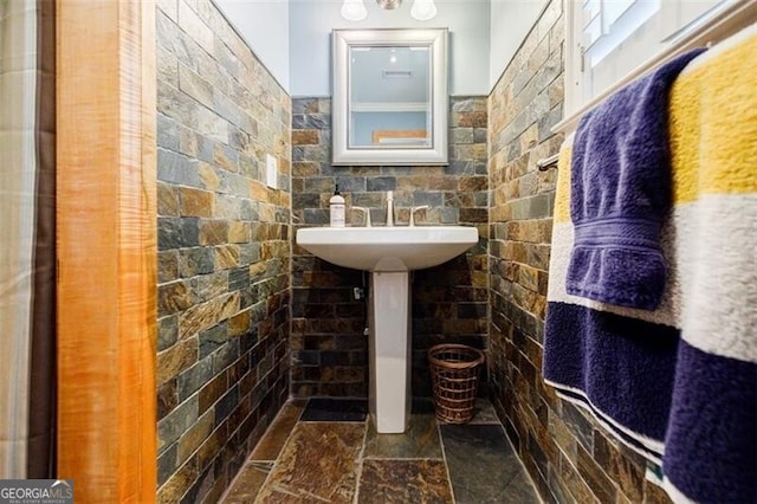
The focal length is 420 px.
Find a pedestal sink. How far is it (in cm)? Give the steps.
Pixel: (389, 297)
Edges: (387, 228), (392, 432)
Apparent size = sqrt((392 - 387)^2 + (432 - 228)^2) = 204 px
Physical size: about 77.5 cm
Depth = focal length * physical size / apparent size = 420 * 77.5 / 204 = 159.6 cm
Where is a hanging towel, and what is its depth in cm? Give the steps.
Pixel: (607, 344)
Edges: (562, 146), (657, 463)
Apparent size = sqrt((657 - 562)^2 + (463 - 146)^2) = 331 px
Physical size: about 60.7 cm
Depth = focal length * physical size / apparent size = 420 * 60.7 / 331 = 77.0 cm
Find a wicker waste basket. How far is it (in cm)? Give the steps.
Pixel: (454, 381)
Edges: (454, 344), (454, 422)
Apparent size = 422 - 344 = 78 px
Physical size: about 32.6 cm
Depth = focal length * physical size / apparent size = 420 * 32.6 / 78 = 175.5 cm
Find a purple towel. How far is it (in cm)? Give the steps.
Pixel: (622, 193)
Edges: (608, 302), (639, 79)
Apparent size = sqrt((639 - 608)^2 + (302 - 79)^2) = 225 px
Physical size: about 38.3 cm
Depth = focal length * physical size / apparent size = 420 * 38.3 / 225 = 71.5 cm
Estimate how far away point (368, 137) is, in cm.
195.0
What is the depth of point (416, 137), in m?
1.95
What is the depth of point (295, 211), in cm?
197.7
